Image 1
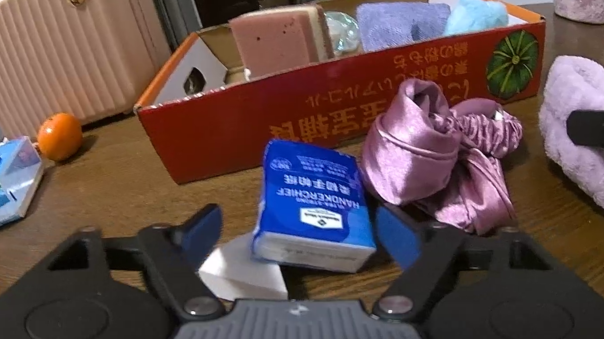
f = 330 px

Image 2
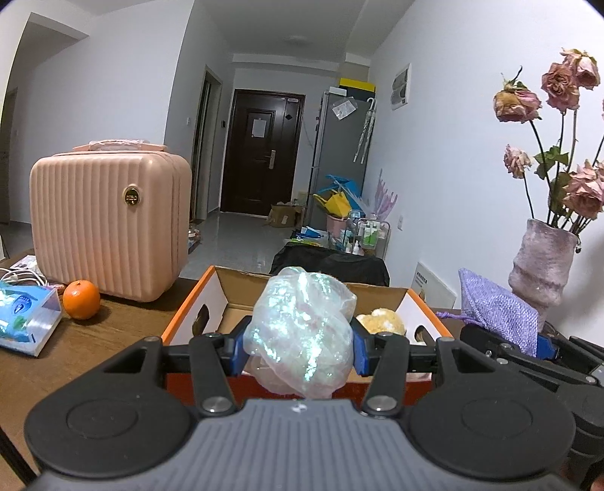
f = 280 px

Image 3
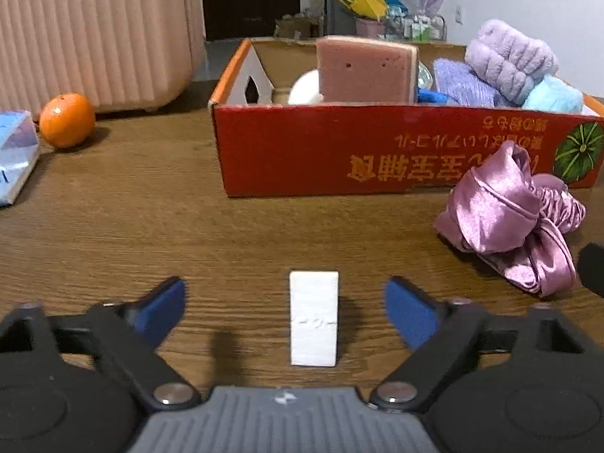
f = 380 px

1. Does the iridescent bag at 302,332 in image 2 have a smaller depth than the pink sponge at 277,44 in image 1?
Yes.
